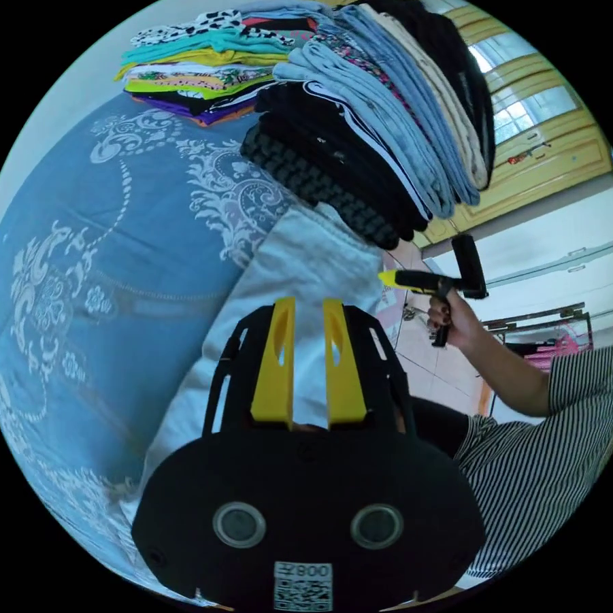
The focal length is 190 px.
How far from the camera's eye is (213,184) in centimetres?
30.4

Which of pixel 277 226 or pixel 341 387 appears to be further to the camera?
pixel 277 226

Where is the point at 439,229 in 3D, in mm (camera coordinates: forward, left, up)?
(1438, -1239, 720)

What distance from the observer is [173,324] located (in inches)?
9.62

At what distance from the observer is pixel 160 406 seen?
0.211 m

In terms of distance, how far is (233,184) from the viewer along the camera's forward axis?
321 millimetres

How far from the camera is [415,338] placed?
1484 mm

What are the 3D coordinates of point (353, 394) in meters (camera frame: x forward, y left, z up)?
(0.068, -0.018, -0.034)

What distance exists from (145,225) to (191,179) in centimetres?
12.8

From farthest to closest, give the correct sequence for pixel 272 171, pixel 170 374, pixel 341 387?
pixel 272 171 → pixel 170 374 → pixel 341 387

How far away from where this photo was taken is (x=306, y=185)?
0.343 metres

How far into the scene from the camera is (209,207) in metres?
0.295

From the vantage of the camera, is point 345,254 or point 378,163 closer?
point 378,163

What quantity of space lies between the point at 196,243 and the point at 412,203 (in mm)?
417

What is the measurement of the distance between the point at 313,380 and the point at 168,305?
0.250 m

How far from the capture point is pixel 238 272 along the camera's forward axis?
11.82 inches

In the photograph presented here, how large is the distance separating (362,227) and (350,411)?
40.1cm

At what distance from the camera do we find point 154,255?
0.245 metres

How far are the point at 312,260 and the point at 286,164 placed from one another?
200mm

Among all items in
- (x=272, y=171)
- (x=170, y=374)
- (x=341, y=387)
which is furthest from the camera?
(x=272, y=171)

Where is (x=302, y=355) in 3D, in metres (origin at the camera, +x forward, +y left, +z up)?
(0.286, 0.006, -0.075)

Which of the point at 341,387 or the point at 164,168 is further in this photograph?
the point at 164,168

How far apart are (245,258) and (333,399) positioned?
292mm
